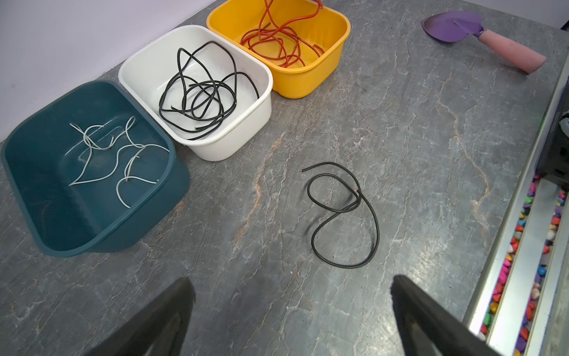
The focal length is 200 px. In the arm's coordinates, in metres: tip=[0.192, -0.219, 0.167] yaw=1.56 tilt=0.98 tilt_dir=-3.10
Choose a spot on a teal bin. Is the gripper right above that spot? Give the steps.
Teal bin: at (78, 218)
Going straight down, the gripper lands at: (296, 293)
Offset right in the picture ≈ -0.295 m
Offset up in the picture ≈ 0.087 m
Picture right, in the arm's axes = (cos(yaw), sin(yaw)) = (cos(1.56), sin(1.56)) = (0.011, 1.000)
Picture up, in the arm's axes = (-sin(yaw), cos(yaw)) = (-1.000, 0.011)
Move = offset right * picture right + offset up * picture up = -0.295 * (0.011, 1.000) + 0.087 * (-1.000, 0.011) = (-0.090, -0.294) m
Target = tip + move = (0.192, -0.219) + (-0.090, -0.294) = (0.102, -0.513) m
Length of the move = sqrt((-0.090)^2 + (-0.294)^2) = 0.307 m
Lined up (within 0.02 m)? 0.307 >= 0.02, so no
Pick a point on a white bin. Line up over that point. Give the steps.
White bin: at (147, 71)
Going straight down, the gripper lands at: (296, 293)
Offset right in the picture ≈ -0.255 m
Offset up in the picture ≈ 0.324 m
Picture right, in the arm's axes = (cos(yaw), sin(yaw)) = (cos(1.56), sin(1.56)) = (0.011, 1.000)
Picture up, in the arm's axes = (-sin(yaw), cos(yaw)) = (-1.000, 0.011)
Move = offset right * picture right + offset up * picture up = -0.255 * (0.011, 1.000) + 0.324 * (-1.000, 0.011) = (-0.327, -0.251) m
Target = tip + move = (0.192, -0.219) + (-0.327, -0.251) = (-0.135, -0.470) m
Length of the move = sqrt((-0.327)^2 + (-0.251)^2) = 0.412 m
Lined up before moving (within 0.02 m)? 0.412 >= 0.02, so no
